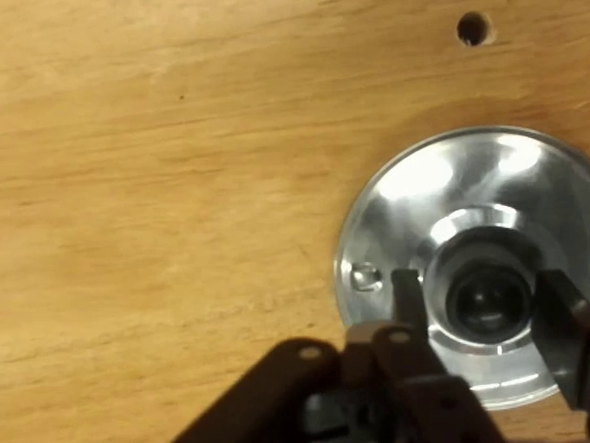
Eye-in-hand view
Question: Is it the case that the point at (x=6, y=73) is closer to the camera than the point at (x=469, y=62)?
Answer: No.

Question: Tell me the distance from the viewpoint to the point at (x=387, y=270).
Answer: 7.5 inches.

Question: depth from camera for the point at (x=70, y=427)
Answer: 9.3 inches.

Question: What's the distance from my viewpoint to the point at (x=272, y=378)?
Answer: 4.3 inches.

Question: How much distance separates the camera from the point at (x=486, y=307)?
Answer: 6.9 inches.

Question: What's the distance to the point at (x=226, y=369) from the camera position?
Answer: 8.6 inches.

